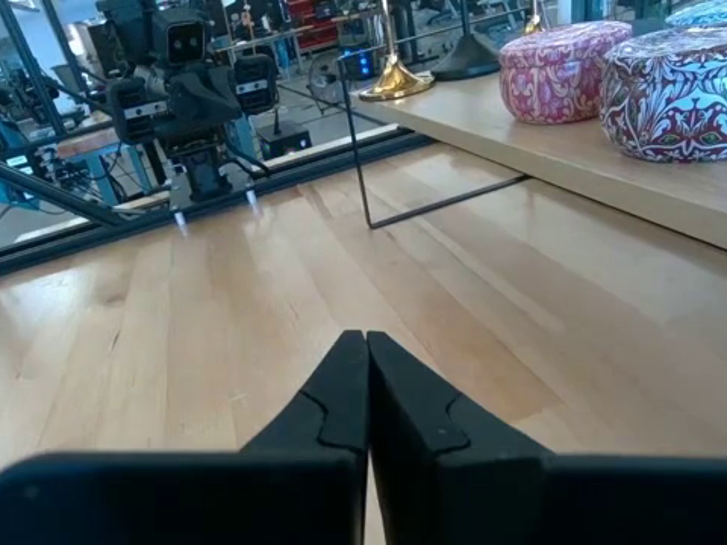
(1) From where this photo was taken, how far away is point (426, 185)?
Solution: Estimated at 62.9 cm.
(2) nearer the camera? point (515, 150) or point (711, 70)
Solution: Closer: point (711, 70)
(3) Can you tell how far point (209, 230) is from the camera?
Solution: The camera is 63.9 cm from point (209, 230).
(4) If I'm looking through this camera, how far away is point (589, 84)?
Solution: It's about 24.6 cm away.
(5) Depth of point (244, 421) from the viewer?
Solution: The depth is 32.0 cm.
(6) Checking: how far is point (592, 407) from my camera right now?
Solution: Approximately 28.5 cm.
(7) Distance, point (244, 421) to point (515, 150)?
Solution: 23.2 cm
